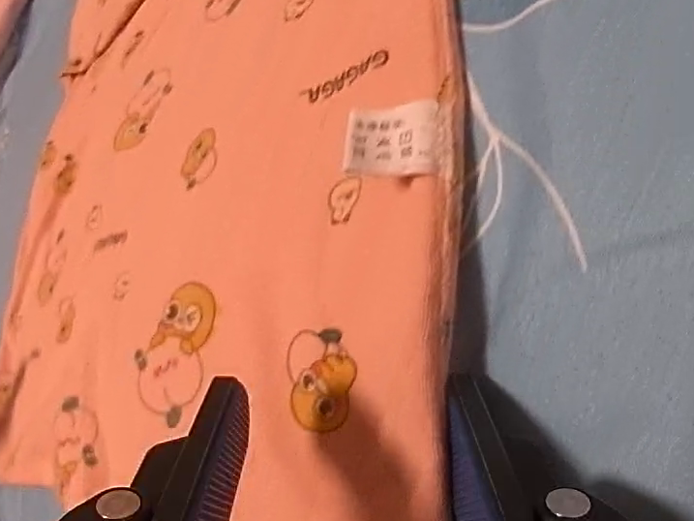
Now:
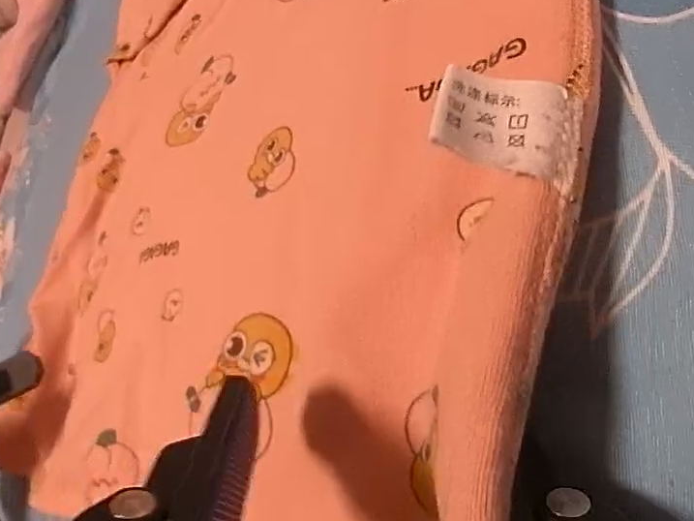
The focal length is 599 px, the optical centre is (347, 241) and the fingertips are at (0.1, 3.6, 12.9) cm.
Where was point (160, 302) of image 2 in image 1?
[112, 284]
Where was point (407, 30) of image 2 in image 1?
[303, 45]
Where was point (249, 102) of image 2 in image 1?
[182, 109]
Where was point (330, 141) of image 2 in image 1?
[244, 139]
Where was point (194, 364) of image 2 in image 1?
[140, 332]
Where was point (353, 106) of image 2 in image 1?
[263, 109]
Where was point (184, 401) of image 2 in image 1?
[133, 363]
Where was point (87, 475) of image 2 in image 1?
[55, 438]
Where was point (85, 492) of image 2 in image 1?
[53, 456]
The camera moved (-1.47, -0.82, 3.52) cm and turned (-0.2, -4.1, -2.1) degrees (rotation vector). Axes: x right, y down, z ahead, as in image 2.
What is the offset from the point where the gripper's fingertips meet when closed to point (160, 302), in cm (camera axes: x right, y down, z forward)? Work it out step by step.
In image 1: (112, 284)
Lens distortion: small
Corrected for the turn = (112, 284) rotated by (0.2, 4.1, 2.1) degrees = (159, 273)
Disparity in y = 273 - 302 = -29 px
Pixels from centre = 273 - 241 = 32 px
Depth = (focal length * move down - pixels from centre * move ahead) / disparity = (599 * (-0.82) - 32 * 3.52) / (-29) = (-491.18 - 112.64) / (-29) = -603.82 / (-29) = 20.8 cm
Right of the camera ~ -6.8 cm
Down from the camera ~ 2.2 cm
From the fingertips = (right, down, depth) - fingertips = (-6.8, 2.2, 20.8) - (0.1, 3.6, 12.9) = (-6.9, -1.4, 7.9) cm
Between the fingers? no
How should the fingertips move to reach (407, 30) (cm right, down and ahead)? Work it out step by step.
In image 1: (303, 45)
Lens distortion: too large to triangulate
Depth ~ 15.3 cm
Right of the camera ~ 1.6 cm
Down from the camera ~ -5.6 cm
From the fingertips = (right, down, depth) - fingertips = (1.6, -5.6, 15.3) - (0.1, 3.6, 12.9) = (1.5, -9.2, 2.4) cm
Between the fingers? no
